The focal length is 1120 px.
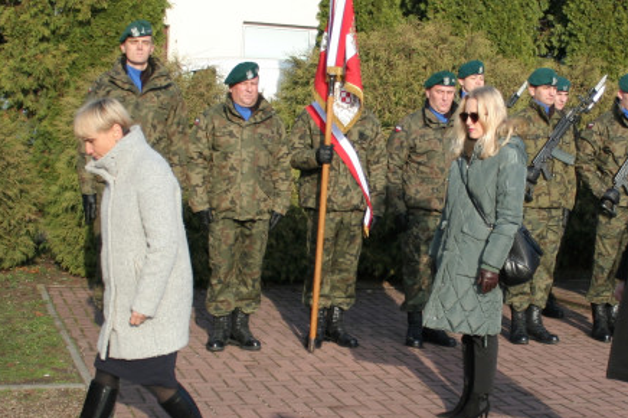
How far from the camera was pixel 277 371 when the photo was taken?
816 cm

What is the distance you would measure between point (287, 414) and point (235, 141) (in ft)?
8.21

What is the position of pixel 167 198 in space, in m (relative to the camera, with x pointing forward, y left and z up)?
(5.44, 0.70, 0.05)

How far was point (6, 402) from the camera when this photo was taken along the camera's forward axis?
7.06 m

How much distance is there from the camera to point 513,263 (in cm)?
651

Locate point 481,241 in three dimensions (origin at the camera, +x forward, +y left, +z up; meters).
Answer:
(6.70, -1.01, -0.20)

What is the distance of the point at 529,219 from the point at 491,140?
128 inches

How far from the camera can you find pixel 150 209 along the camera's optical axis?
5397 millimetres

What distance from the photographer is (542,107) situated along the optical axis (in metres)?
9.84

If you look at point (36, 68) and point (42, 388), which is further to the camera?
point (36, 68)

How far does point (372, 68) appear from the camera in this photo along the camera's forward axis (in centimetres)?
1275

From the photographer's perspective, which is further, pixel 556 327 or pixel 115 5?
pixel 115 5

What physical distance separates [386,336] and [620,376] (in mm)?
4242

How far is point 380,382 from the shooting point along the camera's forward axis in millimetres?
7941

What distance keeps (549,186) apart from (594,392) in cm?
236

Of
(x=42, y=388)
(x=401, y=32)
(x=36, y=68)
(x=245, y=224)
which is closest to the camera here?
(x=42, y=388)

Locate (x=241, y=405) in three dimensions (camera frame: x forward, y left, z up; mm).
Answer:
(7146, 459, -1250)

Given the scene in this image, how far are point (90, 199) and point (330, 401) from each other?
2.77 metres

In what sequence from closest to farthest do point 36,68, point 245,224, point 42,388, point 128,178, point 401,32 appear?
1. point 128,178
2. point 42,388
3. point 245,224
4. point 401,32
5. point 36,68

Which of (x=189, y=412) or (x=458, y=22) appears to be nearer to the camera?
(x=189, y=412)

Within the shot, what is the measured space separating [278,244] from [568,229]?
12.0 feet

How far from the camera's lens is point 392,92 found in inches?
495

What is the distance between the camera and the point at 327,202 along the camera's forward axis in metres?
9.19
